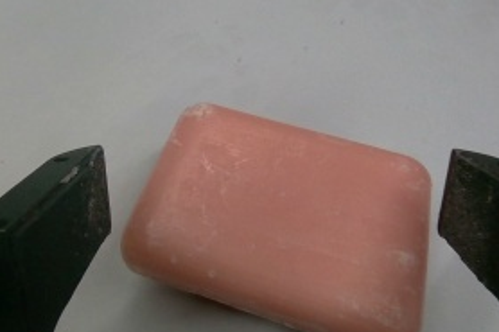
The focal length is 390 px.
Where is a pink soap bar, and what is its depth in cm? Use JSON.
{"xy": [279, 225], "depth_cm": 9.8}
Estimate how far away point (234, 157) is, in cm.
10.8
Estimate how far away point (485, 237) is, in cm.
7.9
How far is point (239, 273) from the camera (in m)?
0.09
